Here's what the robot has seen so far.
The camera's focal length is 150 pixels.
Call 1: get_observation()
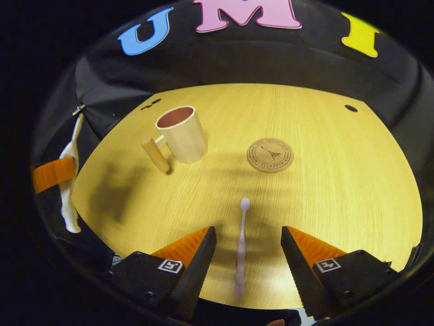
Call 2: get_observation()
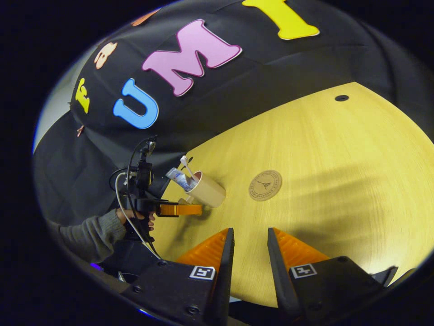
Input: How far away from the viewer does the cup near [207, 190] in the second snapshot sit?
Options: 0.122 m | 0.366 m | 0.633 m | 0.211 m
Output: 0.366 m
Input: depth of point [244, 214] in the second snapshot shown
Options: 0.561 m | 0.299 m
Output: 0.299 m
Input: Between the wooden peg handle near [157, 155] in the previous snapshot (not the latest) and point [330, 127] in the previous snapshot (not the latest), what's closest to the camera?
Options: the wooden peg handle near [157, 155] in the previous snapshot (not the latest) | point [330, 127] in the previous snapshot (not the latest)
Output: the wooden peg handle near [157, 155] in the previous snapshot (not the latest)
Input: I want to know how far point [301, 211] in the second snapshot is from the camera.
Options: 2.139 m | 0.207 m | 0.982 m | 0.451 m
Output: 0.207 m
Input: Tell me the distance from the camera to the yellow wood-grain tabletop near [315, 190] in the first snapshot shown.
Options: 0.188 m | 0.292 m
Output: 0.188 m
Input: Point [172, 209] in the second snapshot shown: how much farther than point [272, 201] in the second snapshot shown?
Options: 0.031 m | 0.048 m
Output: 0.048 m
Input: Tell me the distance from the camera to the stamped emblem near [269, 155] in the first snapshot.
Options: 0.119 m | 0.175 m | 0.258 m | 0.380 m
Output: 0.258 m
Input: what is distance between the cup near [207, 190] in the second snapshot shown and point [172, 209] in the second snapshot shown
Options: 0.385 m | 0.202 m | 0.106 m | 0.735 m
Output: 0.106 m
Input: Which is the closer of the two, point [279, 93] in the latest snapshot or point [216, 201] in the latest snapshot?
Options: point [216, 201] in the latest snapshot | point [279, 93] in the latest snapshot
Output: point [216, 201] in the latest snapshot
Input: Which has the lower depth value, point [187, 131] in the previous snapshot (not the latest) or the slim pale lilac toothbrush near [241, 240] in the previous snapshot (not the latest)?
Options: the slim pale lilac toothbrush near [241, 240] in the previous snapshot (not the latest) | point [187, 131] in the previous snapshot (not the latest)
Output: the slim pale lilac toothbrush near [241, 240] in the previous snapshot (not the latest)
